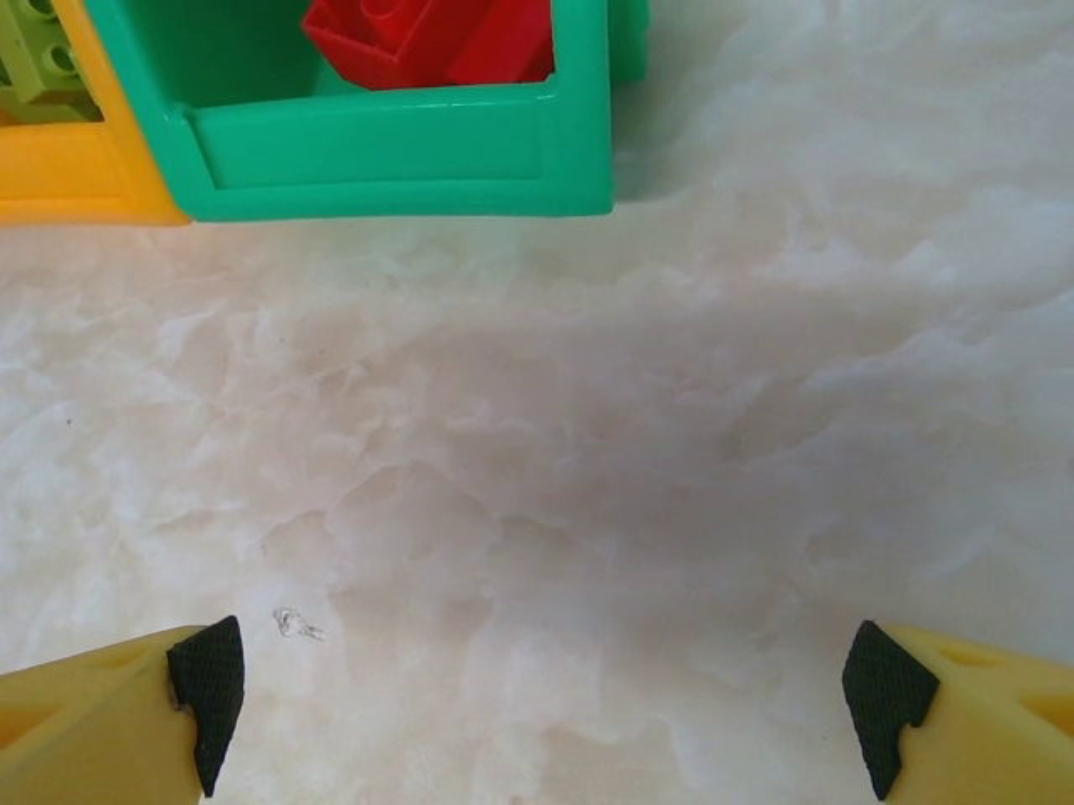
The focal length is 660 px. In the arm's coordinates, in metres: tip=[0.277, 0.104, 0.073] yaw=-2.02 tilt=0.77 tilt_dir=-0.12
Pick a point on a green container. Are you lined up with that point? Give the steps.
Green container: at (255, 129)
Where the gripper would land if lowered vertically: (623, 633)
Error right in the image ≈ -0.078 m
Error up in the image ≈ 0.120 m
Image right, in the arm's axes = (cos(yaw), sin(yaw)) = (cos(-2.02), sin(-2.02)) = (-0.434, -0.901)
Image up, in the arm's axes = (-sin(yaw), cos(yaw)) = (0.901, -0.434)
Move = error right × image right + error up × image up = -0.078 × (-0.434, -0.901) + 0.120 × (0.901, -0.434) = (0.142, 0.018) m
Goal = tip + move = (0.277, 0.104) + (0.142, 0.018) = (0.419, 0.122) m
Distance to move = √(0.142² + 0.018²) = 0.143 m
Lined up (within 0.02 m)? 0.143 ≥ 0.02, so no
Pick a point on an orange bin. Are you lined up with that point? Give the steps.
Orange bin: at (64, 171)
Where the gripper would land if lowered vertically: (623, 633)
Error right in the image ≈ -0.150 m
Error up in the image ≈ 0.127 m
Image right, in the arm's axes = (cos(yaw), sin(yaw)) = (cos(-2.02), sin(-2.02)) = (-0.434, -0.901)
Image up, in the arm's axes = (-sin(yaw), cos(yaw)) = (0.901, -0.434)
Move = error right × image right + error up × image up = -0.150 × (-0.434, -0.901) + 0.127 × (0.901, -0.434) = (0.180, 0.080) m
Goal = tip + move = (0.277, 0.104) + (0.180, 0.080) = (0.457, 0.184) m
Distance to move = √(0.180² + 0.080²) = 0.197 m
Lined up (within 0.02 m)? 0.197 ≥ 0.02, so no
